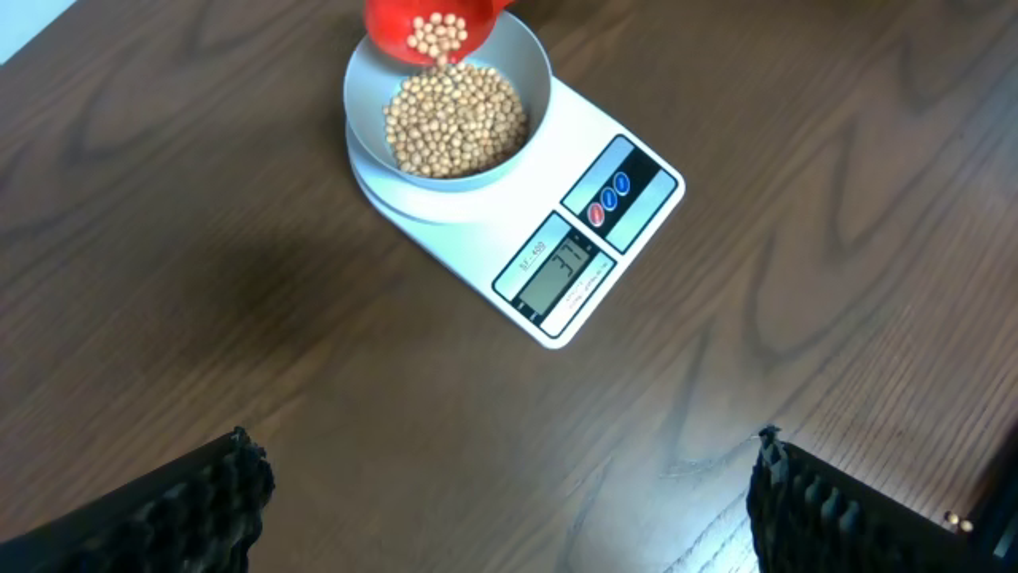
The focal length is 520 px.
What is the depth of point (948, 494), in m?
0.329
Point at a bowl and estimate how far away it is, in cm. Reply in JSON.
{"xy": [511, 53], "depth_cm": 32.5}
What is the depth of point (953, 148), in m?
0.383
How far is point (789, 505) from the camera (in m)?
0.087
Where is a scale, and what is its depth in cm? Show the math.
Position in the image: (538, 236)
Opposite edges: (438, 258), (574, 90)
Size in the image = sqrt((574 - 438)**2 + (258 - 90)**2) = 216 px
Actual size ~ 15.3 cm
Depth = focal length * actual size / size in the image = 520 * 15.3 / 216 = 36.8 cm
